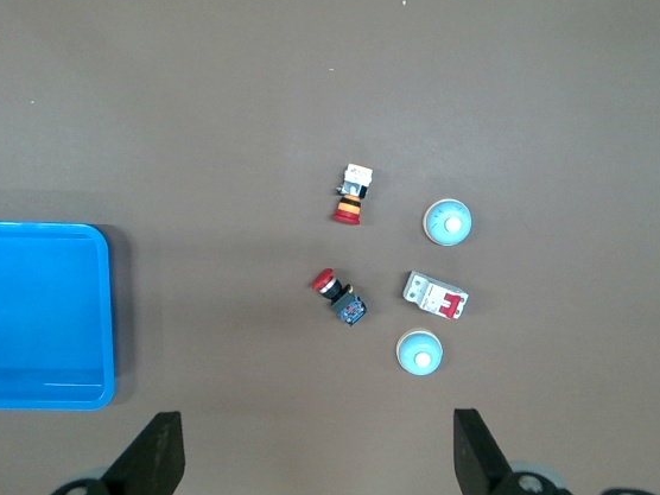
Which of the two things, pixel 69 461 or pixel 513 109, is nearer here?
pixel 513 109

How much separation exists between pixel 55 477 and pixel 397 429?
0.521 metres

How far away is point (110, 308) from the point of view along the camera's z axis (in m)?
0.634

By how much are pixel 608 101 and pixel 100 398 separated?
2.654ft

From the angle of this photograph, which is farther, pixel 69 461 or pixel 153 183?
pixel 69 461

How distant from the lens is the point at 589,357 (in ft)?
2.118

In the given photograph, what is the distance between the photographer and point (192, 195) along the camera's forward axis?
0.641m

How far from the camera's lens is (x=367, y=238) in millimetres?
639

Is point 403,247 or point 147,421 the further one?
point 147,421

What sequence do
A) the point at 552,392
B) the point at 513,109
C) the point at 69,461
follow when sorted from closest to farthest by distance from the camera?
the point at 513,109
the point at 552,392
the point at 69,461

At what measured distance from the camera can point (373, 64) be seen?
610 millimetres

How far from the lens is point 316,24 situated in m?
0.607

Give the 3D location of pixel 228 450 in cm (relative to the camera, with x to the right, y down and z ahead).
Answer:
(-15.1, 30.2, 68.5)

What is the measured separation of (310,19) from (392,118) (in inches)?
6.61

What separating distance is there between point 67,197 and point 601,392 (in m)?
0.812

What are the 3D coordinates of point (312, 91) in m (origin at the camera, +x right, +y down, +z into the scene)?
(-0.023, -0.209, 0.618)

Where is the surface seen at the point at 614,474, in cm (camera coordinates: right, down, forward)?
(42.7, 34.1, 66.5)

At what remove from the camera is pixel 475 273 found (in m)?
0.639

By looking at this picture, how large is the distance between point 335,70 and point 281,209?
19.9 centimetres

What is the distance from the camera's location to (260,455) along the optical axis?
2.243 feet

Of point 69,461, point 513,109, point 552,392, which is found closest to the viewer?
point 513,109

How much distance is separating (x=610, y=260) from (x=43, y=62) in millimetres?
824

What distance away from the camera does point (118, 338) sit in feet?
2.199
